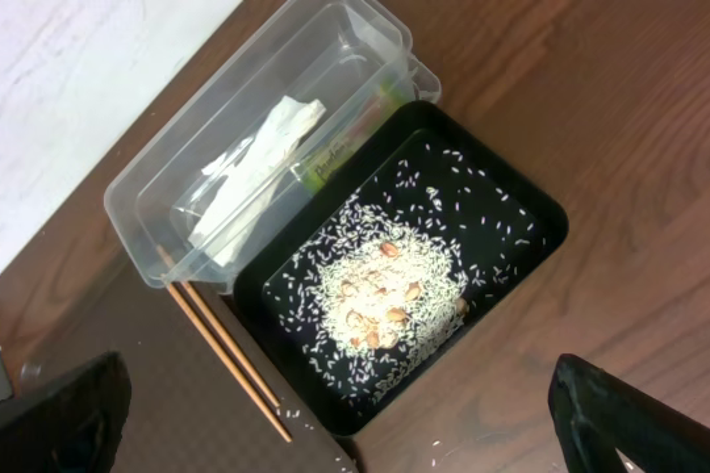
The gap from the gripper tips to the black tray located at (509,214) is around 13.1 inches.
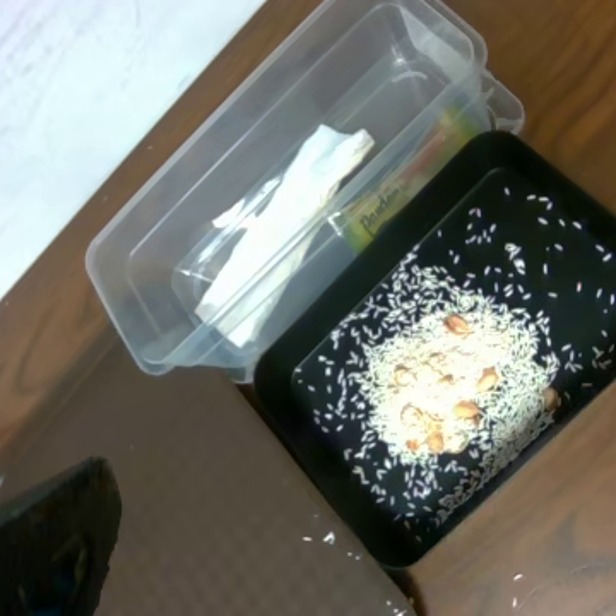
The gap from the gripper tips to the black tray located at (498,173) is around 14.6 inches.
